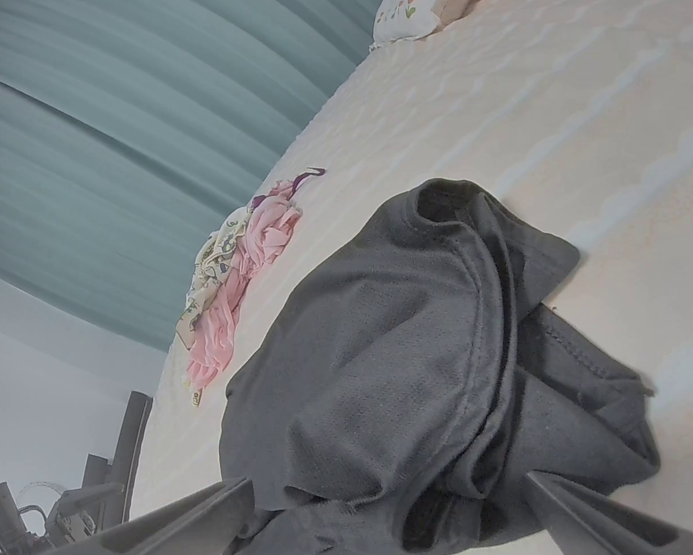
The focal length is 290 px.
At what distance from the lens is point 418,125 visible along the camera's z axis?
0.33 m

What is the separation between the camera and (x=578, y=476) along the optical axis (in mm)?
64

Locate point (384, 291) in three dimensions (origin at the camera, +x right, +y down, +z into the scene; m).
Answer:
(0.021, 0.007, 0.158)

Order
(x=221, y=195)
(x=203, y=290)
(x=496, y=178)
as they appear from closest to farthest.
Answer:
(x=496, y=178), (x=203, y=290), (x=221, y=195)

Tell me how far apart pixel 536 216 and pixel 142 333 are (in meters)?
3.06

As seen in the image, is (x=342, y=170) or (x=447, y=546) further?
(x=342, y=170)

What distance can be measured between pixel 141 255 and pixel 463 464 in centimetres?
238.2

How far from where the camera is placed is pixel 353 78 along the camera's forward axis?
0.97m

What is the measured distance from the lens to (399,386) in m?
0.12

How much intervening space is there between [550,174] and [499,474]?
0.17 m

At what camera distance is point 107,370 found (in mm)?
2144

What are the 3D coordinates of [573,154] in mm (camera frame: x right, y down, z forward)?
(131, -80, 144)

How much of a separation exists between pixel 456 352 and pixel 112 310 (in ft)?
9.71

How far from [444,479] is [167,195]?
6.695 feet

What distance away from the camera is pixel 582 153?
5.44 inches

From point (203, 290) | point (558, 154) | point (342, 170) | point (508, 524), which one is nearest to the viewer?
point (508, 524)

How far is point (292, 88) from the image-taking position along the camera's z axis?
4.609 ft

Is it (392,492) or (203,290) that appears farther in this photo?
(203,290)

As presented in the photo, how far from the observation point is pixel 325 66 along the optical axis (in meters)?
1.35

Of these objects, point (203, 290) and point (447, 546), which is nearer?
point (447, 546)

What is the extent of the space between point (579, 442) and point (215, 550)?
0.387 feet

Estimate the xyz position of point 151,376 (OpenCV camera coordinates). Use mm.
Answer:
(-1821, 832, 2379)

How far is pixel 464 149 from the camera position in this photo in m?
0.23
